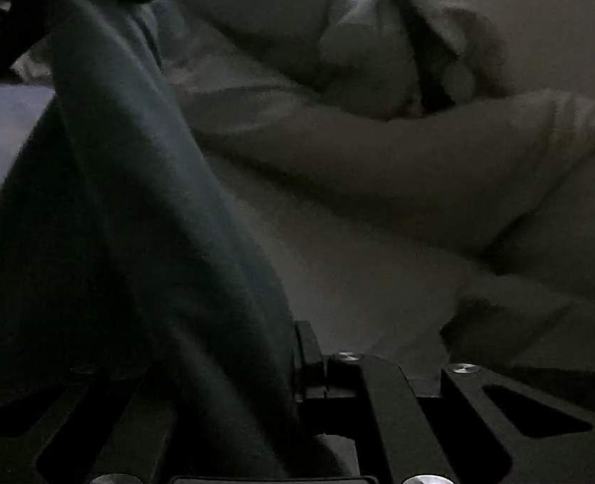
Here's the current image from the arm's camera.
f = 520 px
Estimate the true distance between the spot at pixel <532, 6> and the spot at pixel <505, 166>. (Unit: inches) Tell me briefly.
Roughly 22.5 in in a straight line.
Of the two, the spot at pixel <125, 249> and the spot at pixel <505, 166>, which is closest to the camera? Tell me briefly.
Looks like the spot at pixel <125, 249>.
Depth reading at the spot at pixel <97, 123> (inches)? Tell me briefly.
Roughly 4.2 in.
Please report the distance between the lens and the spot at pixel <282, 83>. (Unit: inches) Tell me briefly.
About 36.7 in from the camera.
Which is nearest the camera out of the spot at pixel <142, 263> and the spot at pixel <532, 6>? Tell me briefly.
That's the spot at pixel <142, 263>.
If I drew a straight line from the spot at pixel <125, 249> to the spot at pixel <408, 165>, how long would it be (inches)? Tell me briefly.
Approximately 33.6 in.
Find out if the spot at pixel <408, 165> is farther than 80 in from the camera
No.
